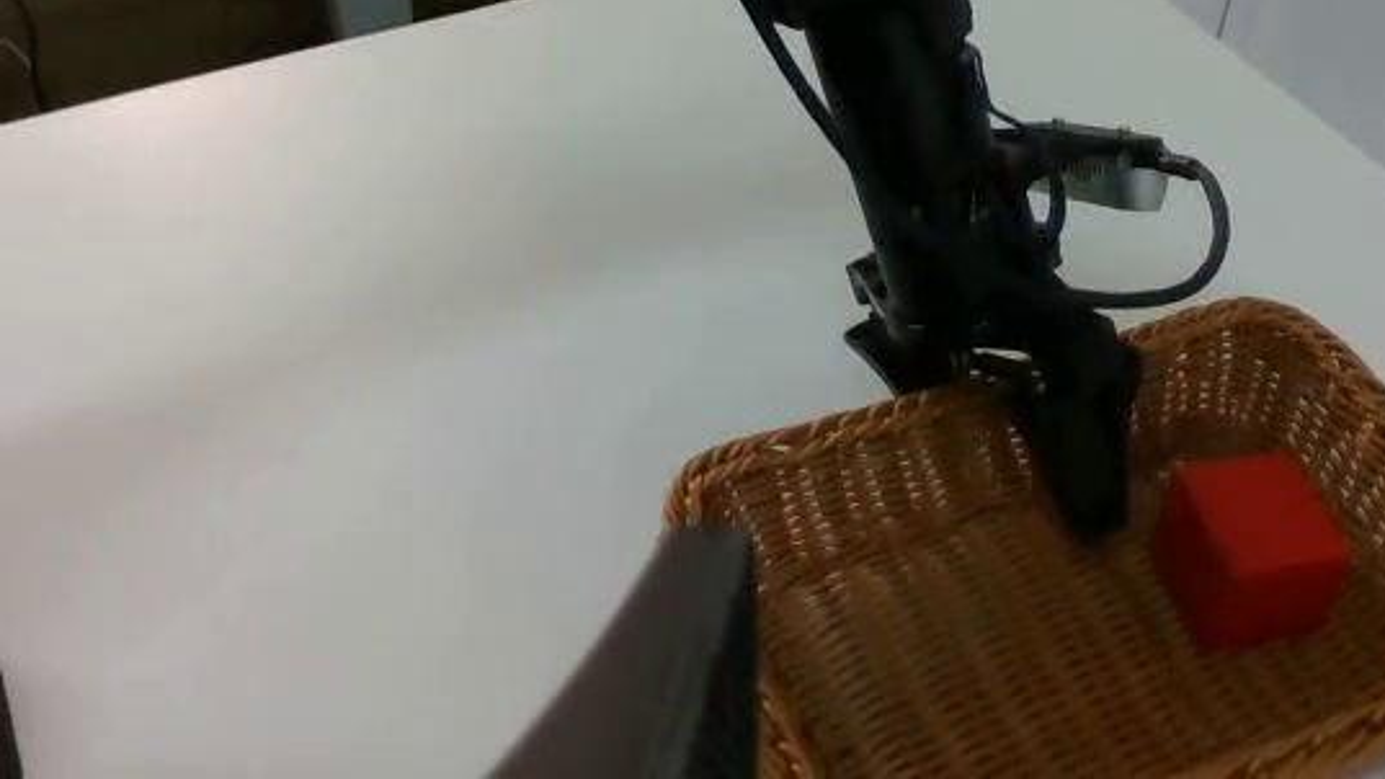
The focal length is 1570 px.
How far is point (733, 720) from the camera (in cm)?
9.2
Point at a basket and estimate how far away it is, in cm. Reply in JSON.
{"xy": [942, 635], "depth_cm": 60.4}
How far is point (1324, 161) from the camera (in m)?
0.883
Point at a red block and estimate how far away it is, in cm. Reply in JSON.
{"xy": [1252, 553], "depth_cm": 57.8}
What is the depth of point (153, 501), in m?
0.639
